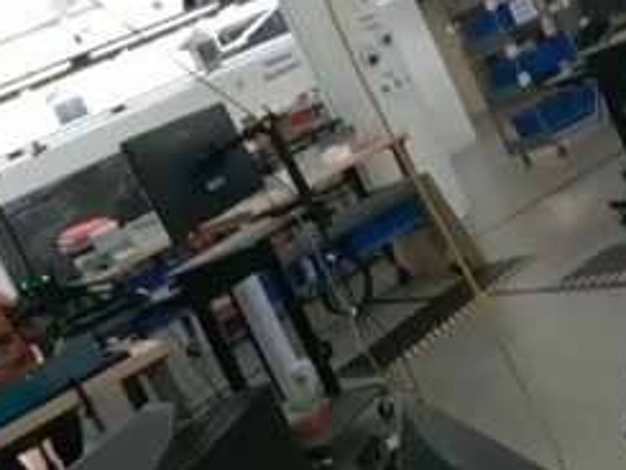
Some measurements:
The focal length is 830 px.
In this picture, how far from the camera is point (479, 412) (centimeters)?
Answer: approx. 318.2 centimeters
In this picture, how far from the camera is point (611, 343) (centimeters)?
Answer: approx. 329.6 centimeters
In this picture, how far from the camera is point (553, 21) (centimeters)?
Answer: approx. 592.3 centimeters
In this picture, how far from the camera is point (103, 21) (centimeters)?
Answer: approx. 519.2 centimeters
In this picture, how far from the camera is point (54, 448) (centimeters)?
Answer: approx. 324.1 centimeters
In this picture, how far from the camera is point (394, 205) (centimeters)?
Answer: approx. 493.4 centimeters
